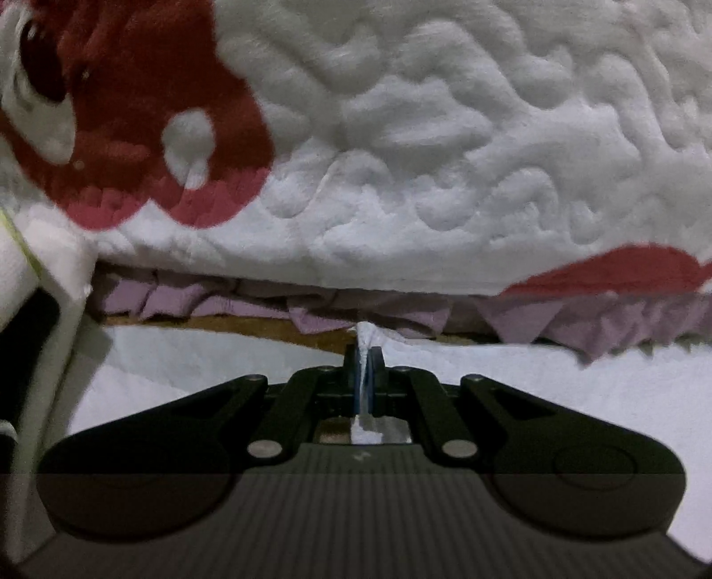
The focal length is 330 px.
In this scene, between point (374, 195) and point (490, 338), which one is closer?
point (374, 195)

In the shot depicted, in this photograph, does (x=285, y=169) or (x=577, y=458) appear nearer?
(x=577, y=458)

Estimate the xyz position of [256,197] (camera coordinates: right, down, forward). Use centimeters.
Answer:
(-4.5, -3.5, 13.9)

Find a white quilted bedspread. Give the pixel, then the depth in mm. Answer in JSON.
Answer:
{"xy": [445, 156], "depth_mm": 124}

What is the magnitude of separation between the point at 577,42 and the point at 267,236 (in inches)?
6.12

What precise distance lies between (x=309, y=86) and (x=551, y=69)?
9.3 centimetres

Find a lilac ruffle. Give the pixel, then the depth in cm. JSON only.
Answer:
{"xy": [400, 311], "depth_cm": 18.3}

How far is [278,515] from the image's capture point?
43 millimetres

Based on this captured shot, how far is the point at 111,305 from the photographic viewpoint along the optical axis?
16.6 centimetres

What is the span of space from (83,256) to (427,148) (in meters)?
0.197

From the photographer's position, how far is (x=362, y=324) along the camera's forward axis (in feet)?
0.589

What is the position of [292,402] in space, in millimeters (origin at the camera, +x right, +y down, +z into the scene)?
(-17, 32, 80)

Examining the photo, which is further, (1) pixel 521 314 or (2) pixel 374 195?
(1) pixel 521 314

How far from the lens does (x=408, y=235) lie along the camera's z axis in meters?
0.138

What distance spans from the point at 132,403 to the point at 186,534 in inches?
5.41

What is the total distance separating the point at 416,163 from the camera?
0.419 feet

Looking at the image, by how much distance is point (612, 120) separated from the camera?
9.8 centimetres

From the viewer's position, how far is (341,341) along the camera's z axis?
17.7 cm

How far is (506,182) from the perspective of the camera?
0.124 m
